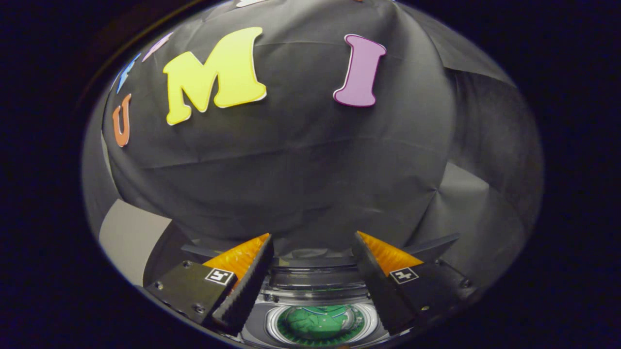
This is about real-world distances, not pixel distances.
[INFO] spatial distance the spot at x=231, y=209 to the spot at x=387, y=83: 29.9 inches
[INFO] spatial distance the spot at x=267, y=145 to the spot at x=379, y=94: 14.7 inches
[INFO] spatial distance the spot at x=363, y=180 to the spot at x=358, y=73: 15.8 inches
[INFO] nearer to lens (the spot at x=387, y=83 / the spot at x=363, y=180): the spot at x=387, y=83
